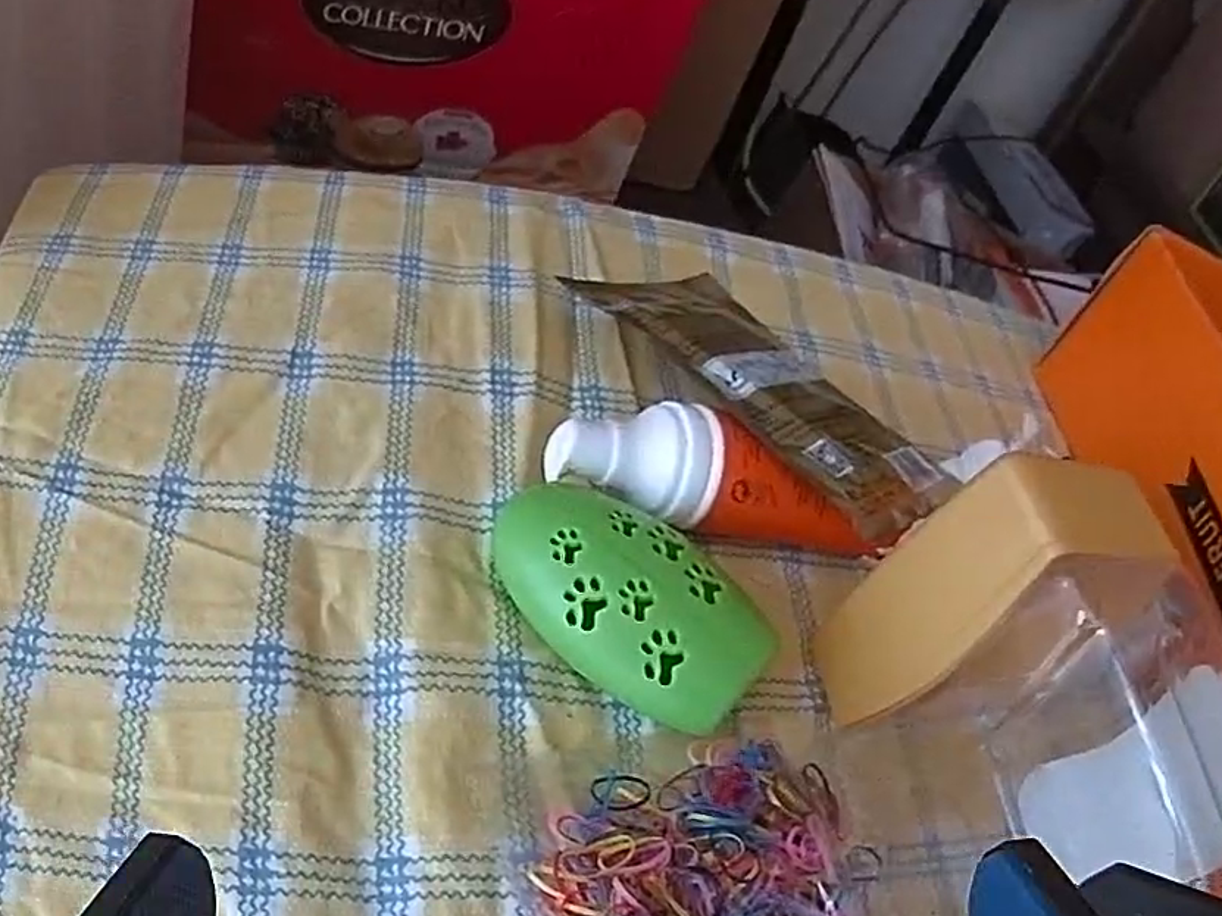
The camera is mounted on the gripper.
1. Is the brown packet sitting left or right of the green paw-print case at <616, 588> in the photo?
right
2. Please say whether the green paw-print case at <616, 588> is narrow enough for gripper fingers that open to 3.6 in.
Yes
